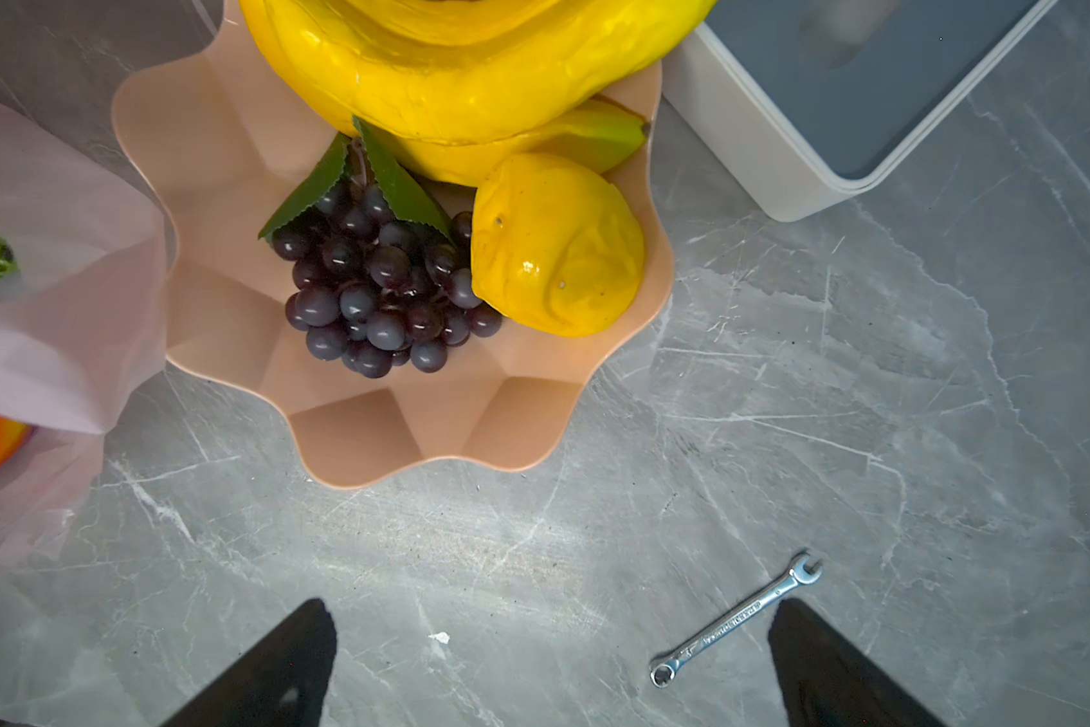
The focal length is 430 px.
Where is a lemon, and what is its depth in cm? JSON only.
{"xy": [555, 248], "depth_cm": 17.0}
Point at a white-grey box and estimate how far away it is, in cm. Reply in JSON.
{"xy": [822, 100], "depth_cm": 20.3}
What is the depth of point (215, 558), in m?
0.28
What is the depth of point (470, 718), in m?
0.30
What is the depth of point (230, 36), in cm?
20.2
